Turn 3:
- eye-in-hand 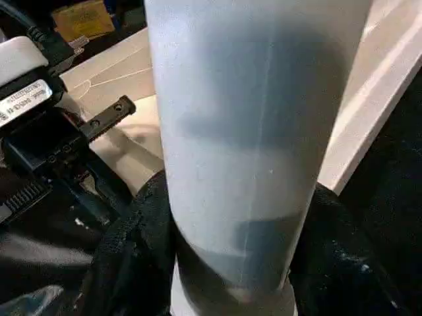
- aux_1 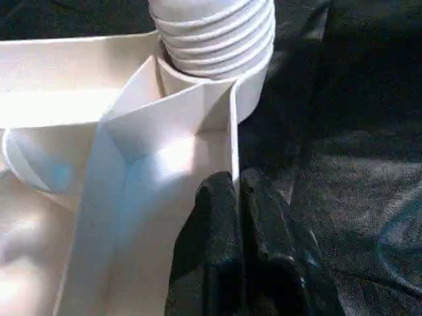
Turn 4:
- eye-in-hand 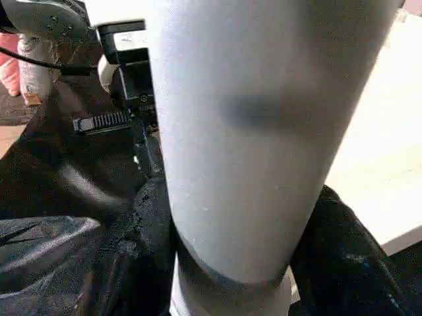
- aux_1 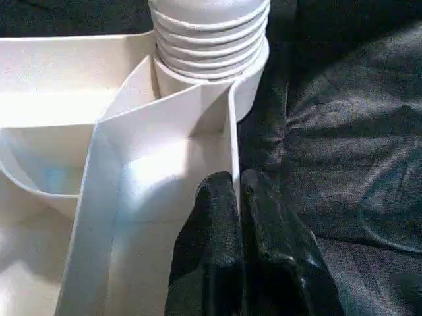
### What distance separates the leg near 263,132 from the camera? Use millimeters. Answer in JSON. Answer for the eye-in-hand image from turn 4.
{"value_mm": 47}

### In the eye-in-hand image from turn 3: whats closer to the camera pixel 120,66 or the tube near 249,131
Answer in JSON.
{"value": "tube near 249,131"}

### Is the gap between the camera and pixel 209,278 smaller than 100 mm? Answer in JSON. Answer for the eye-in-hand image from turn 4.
{"value": true}

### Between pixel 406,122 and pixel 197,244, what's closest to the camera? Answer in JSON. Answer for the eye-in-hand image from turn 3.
{"value": "pixel 197,244"}

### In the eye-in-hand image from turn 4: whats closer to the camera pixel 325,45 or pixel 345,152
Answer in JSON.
{"value": "pixel 325,45"}

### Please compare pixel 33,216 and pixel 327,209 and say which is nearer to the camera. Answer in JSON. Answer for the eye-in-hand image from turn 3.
{"value": "pixel 327,209"}

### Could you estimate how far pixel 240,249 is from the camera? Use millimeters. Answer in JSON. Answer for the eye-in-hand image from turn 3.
{"value_mm": 63}

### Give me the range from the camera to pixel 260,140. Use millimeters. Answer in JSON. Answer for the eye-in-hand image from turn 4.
{"value_mm": 48}

